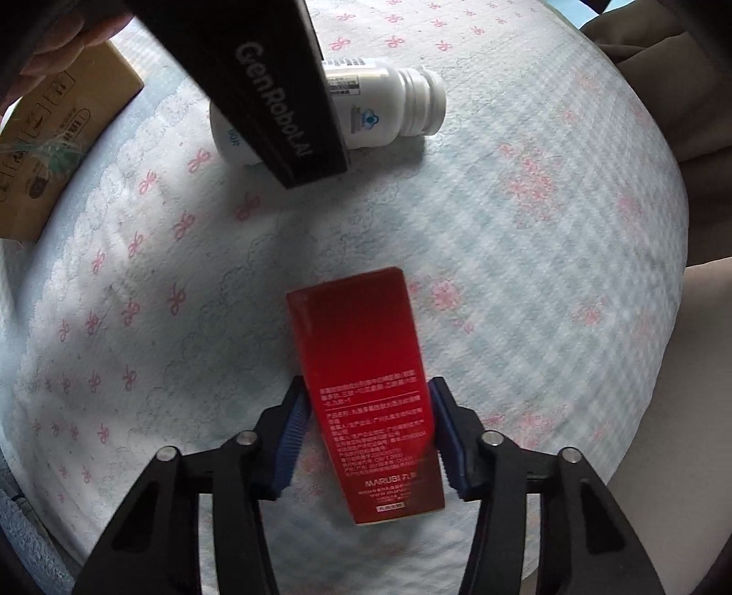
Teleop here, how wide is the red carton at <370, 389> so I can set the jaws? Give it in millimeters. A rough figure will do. To grasp the red carton at <370, 389>, the gripper must open about 40 mm.
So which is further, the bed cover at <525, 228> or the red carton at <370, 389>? Looking at the bed cover at <525, 228> and the red carton at <370, 389>, the one further back is the bed cover.
